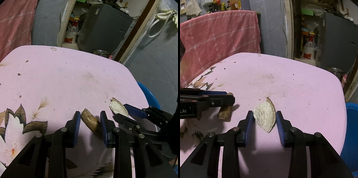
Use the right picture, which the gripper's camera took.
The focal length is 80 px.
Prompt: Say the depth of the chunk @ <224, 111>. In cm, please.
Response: About 11.5 cm.

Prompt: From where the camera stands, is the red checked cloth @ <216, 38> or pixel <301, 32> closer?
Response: The red checked cloth @ <216, 38>.

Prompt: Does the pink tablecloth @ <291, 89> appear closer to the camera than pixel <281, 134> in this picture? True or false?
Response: False

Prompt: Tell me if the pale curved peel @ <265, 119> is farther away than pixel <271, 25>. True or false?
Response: False

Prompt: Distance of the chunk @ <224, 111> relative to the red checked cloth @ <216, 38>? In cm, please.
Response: About 35.9 cm.

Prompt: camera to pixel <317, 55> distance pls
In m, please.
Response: Its depth is about 1.083 m.

